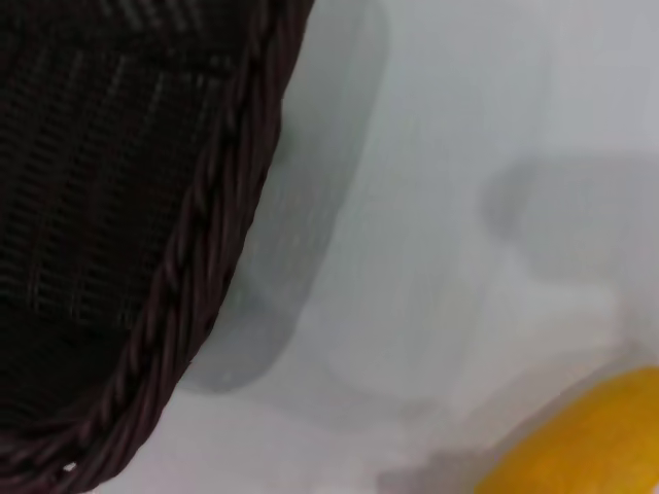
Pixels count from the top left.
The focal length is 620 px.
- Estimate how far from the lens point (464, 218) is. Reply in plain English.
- Looks like 27.9 centimeters.
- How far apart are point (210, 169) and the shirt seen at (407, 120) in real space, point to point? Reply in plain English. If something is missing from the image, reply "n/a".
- n/a
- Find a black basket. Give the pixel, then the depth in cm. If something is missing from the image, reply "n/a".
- (125, 206), 27.2 centimeters
